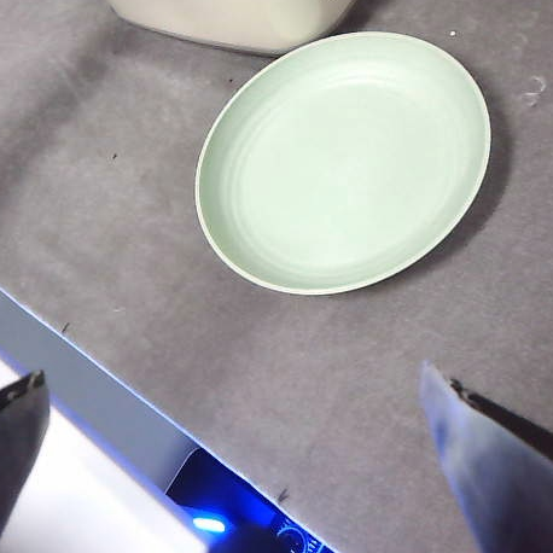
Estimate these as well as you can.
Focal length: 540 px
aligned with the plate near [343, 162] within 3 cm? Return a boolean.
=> false
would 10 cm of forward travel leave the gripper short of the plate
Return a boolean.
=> true
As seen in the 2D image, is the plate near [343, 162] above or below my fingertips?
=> above
